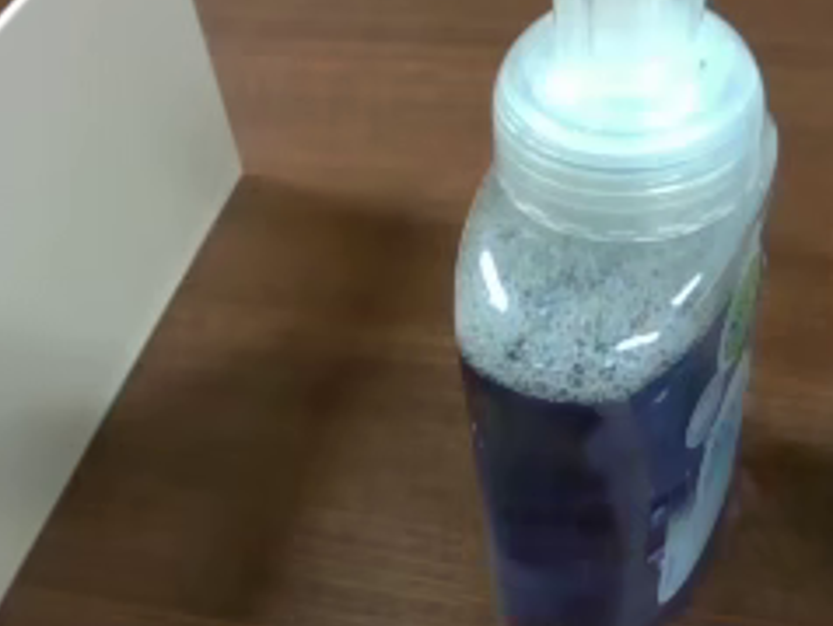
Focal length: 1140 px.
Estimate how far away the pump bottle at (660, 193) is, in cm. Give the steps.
Real span ≈ 4.4 cm
Endpoints: (491, 167), (768, 210)
Span in pixels = √((768 − 491)² + (210 − 167)²) = 280 px
Depth = focal length × real span / span in pixels = 1140 × 4.4 / 280 = 17.9 cm
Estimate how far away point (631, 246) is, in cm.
16.3
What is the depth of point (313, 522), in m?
0.27
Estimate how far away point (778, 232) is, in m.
0.33
